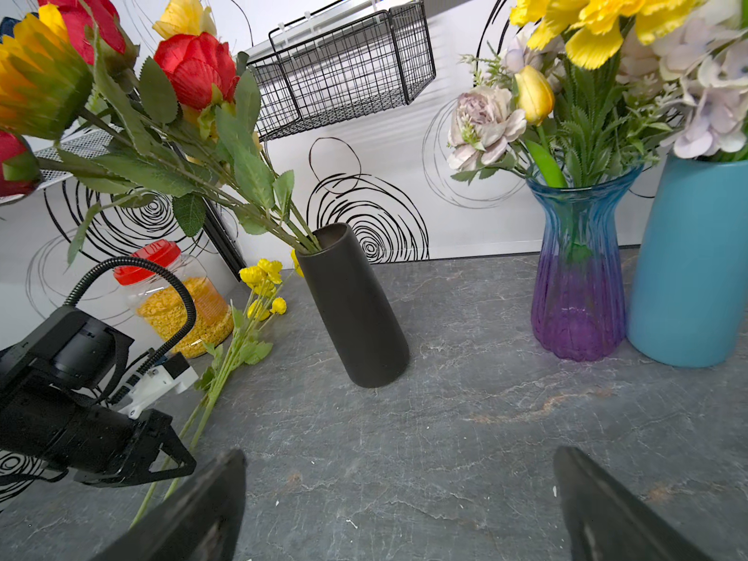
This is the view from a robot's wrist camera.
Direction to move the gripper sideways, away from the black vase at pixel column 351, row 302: right.
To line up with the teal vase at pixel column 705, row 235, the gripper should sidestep right.
